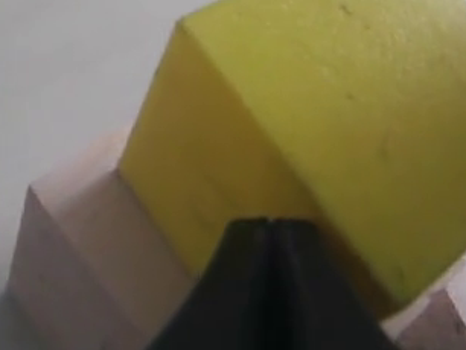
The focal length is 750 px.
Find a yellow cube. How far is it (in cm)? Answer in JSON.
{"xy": [341, 95], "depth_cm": 12.1}
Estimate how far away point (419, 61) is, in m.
0.129
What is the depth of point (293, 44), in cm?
12.4
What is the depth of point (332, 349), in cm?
7.9
